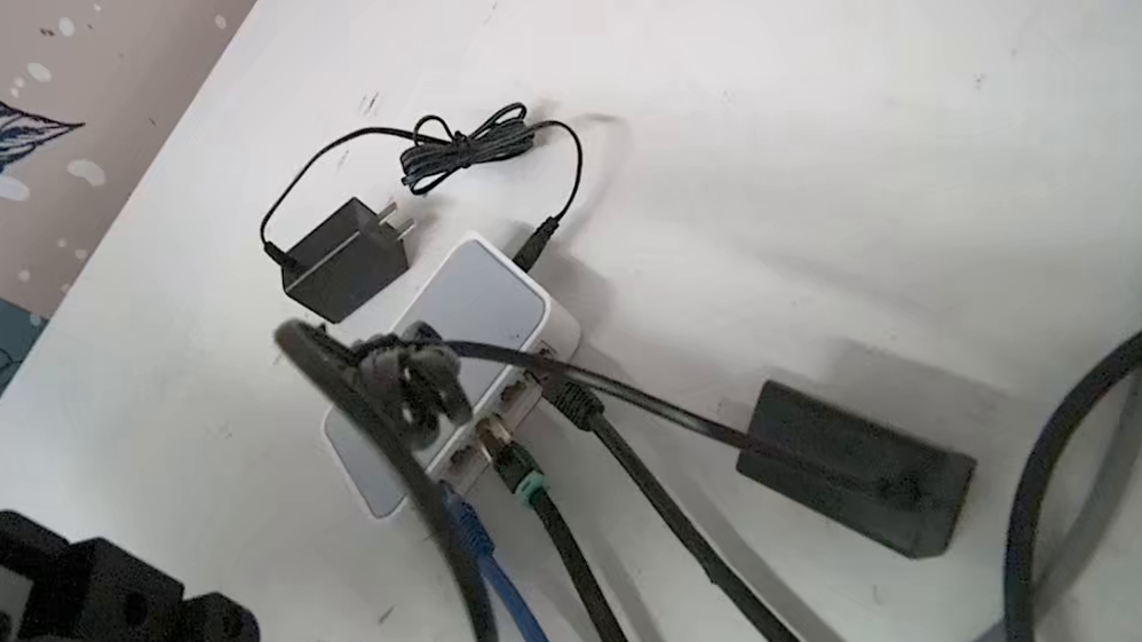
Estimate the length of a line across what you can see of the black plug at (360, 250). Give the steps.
True span ≈ 6.5 cm
Edge pixels: (285, 292), (409, 224)
Span in pixels = √((409 − 285)² + (292 − 224)²) = 141 px
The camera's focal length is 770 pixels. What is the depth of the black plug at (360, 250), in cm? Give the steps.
Depth = focal length × true span ÷ span in pixels = 770 × 6.5 ÷ 141 = 35.5 cm
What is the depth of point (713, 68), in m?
0.325
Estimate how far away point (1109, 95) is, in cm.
23.4
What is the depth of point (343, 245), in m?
0.354
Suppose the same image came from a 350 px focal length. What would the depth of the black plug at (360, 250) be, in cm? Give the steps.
Depth = focal length × true span ÷ span in pixels = 350 × 6.5 ÷ 141 = 16.1 cm
